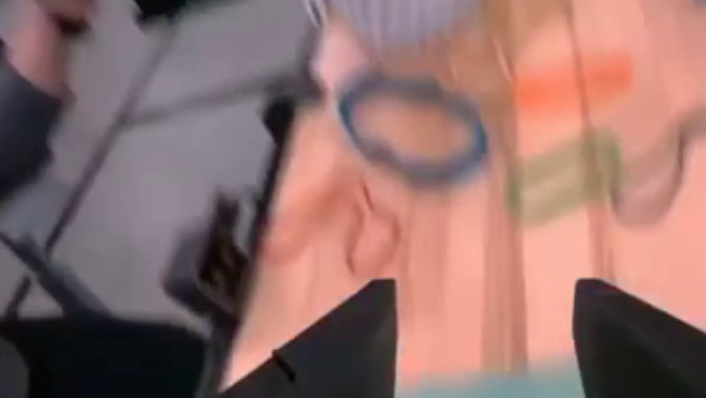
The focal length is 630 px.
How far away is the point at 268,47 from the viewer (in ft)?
8.607

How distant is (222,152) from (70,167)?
83.0 cm

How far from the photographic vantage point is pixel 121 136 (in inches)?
106.02

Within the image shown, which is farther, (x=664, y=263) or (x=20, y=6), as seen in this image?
(x=20, y=6)

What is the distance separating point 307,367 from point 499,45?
1.425ft

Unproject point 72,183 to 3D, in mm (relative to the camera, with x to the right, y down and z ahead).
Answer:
(-1104, -62, 2623)

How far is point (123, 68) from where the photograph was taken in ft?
10.336

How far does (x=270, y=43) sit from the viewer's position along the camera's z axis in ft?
8.655

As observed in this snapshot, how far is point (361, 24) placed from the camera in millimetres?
510

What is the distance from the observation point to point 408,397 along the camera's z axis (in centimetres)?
32.1

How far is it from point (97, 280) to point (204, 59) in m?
1.132

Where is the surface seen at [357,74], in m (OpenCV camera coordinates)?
(0.005, -0.104, 0.531)

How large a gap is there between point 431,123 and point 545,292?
0.169 meters

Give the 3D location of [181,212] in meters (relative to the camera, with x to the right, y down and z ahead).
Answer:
(-0.559, 0.045, 2.146)

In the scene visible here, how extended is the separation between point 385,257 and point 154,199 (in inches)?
79.24

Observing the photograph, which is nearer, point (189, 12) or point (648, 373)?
point (648, 373)

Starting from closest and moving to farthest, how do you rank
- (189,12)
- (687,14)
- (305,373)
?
(305,373) → (687,14) → (189,12)

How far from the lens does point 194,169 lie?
227.5cm

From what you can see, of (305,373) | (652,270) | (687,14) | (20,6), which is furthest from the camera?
(20,6)

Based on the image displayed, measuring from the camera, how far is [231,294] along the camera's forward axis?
408 mm

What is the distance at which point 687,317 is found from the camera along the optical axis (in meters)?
0.276

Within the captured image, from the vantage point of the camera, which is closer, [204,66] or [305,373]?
[305,373]

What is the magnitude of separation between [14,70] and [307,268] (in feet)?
1.674
